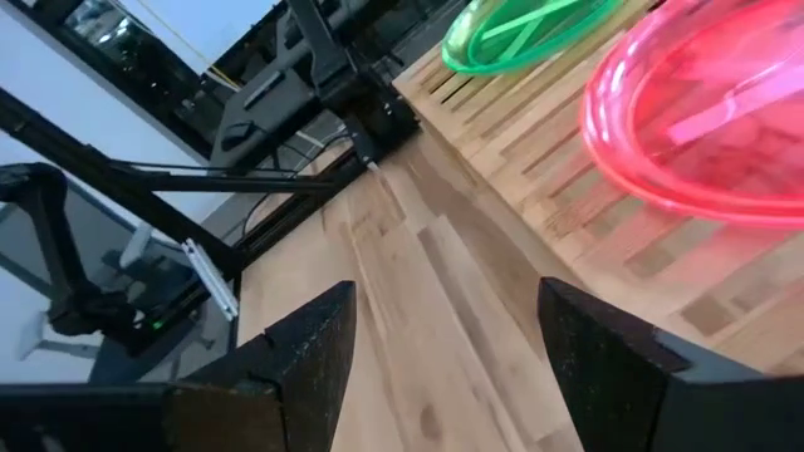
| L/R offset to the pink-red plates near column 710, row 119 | right 0.111 m |
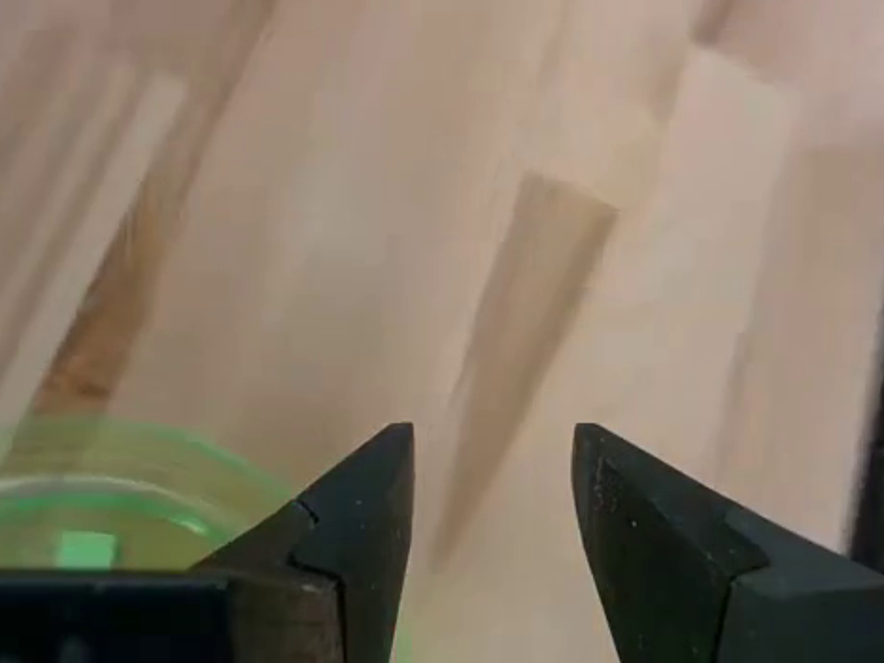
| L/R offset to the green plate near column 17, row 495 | left 0.113 m |
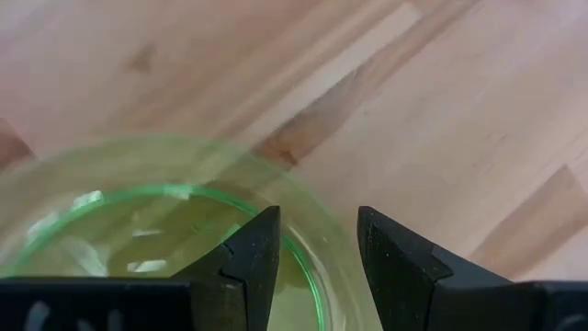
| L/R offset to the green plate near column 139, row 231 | left 0.069 m |
